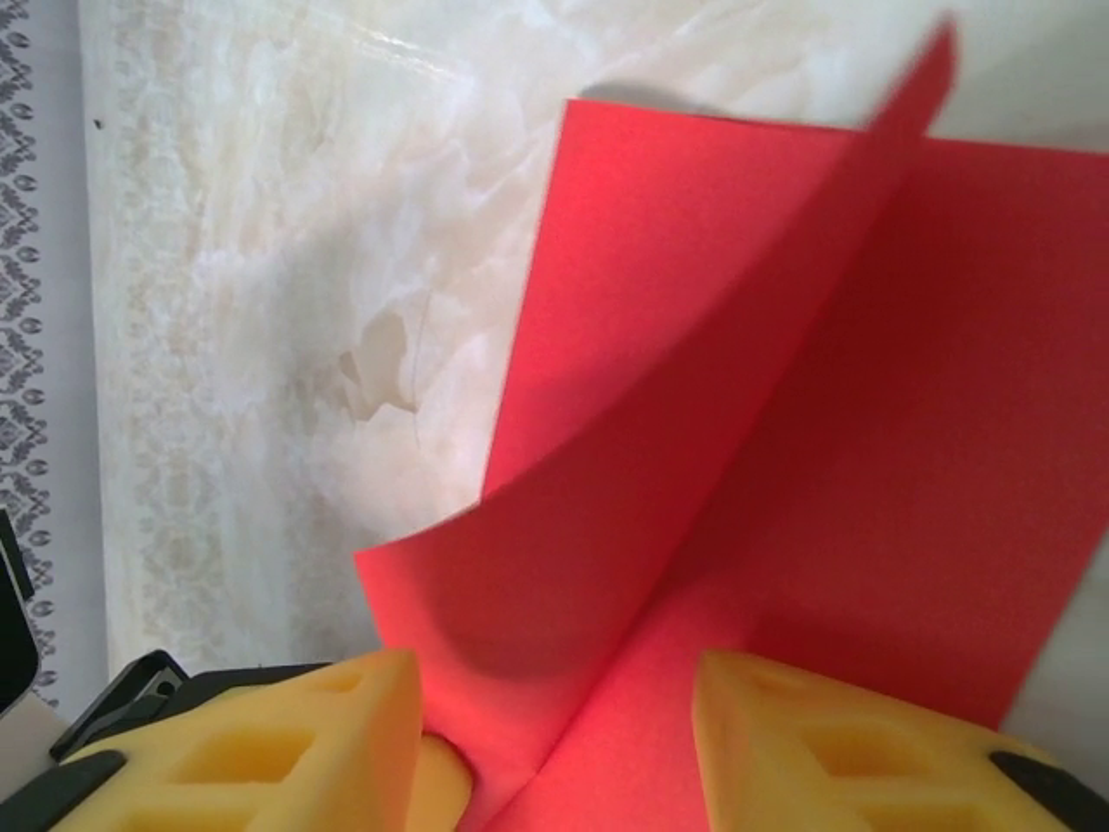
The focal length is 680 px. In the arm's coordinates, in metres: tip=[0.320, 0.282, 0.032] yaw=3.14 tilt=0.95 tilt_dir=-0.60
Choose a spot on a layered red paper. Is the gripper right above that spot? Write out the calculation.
Layered red paper: at (803, 425)
Spot straight below the gripper: (662, 648)
Gap right in the image ≈ 0.026 m
Gap up in the image ≈ 0.034 m
Image right, in the arm's axes = (cos(yaw), sin(yaw)) = (cos(3.14), sin(3.14)) = (-1.000, 0.002)
Image up, in the arm's axes = (-sin(yaw), cos(yaw)) = (-0.002, -1.000)
Move = gap right * image right + gap up * image up = 0.026 * (-1.000, 0.002) + 0.034 * (-0.002, -1.000) = (-0.026, -0.034) m
Target = tip + move = (0.320, 0.282) + (-0.026, -0.034) = (0.294, 0.248) m
Length of the move = sqrt((-0.026)^2 + (-0.034)^2) = 0.043 m
Lined up (within 0.02 m)? 0.043 >= 0.02, so no
